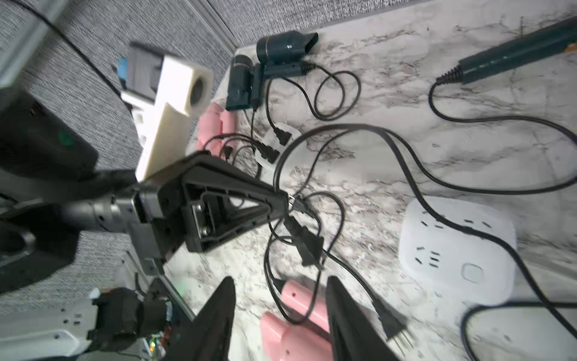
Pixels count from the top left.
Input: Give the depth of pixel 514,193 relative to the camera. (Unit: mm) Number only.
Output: 237
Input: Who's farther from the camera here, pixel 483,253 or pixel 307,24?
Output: pixel 307,24
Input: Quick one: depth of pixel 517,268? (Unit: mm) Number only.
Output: 218
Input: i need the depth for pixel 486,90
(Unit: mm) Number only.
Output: 289
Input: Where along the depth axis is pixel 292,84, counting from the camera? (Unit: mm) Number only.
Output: 522
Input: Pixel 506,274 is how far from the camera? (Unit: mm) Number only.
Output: 201
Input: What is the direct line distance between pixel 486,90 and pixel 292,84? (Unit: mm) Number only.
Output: 369
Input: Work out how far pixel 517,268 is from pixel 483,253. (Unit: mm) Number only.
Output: 43
